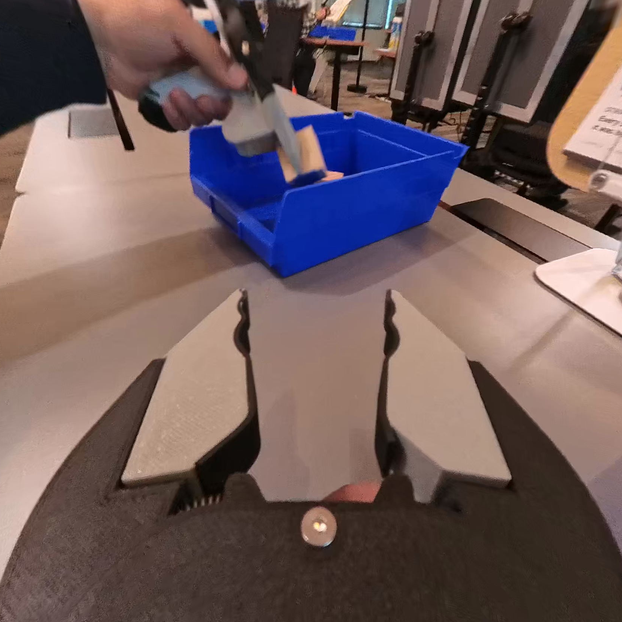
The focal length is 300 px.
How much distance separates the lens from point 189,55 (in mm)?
271

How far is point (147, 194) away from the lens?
1.563ft

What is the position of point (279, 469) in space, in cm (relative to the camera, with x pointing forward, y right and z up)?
(19.2, -2.0, -10.3)

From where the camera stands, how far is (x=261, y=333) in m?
0.28

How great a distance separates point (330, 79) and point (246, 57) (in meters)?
5.86

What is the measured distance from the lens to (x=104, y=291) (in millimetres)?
310

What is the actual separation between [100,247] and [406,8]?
1.09 meters

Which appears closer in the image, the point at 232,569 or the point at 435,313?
the point at 232,569

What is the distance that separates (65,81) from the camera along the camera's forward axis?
25.8 centimetres

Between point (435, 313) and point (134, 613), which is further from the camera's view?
point (435, 313)

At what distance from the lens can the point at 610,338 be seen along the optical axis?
0.29 m

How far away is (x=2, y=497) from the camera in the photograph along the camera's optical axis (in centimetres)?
17.6

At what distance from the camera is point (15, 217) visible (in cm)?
40.5

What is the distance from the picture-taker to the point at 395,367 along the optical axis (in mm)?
87

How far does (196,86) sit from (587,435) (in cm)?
43.7

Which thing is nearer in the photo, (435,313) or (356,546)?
(356,546)

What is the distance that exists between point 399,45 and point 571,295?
3.291 ft

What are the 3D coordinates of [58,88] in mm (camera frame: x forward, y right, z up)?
(259, -207, 181)

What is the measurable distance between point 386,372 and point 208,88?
12.67 inches

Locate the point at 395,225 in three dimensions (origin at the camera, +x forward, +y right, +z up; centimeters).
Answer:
(40.3, 11.3, 11.2)

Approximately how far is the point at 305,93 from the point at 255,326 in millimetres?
4707
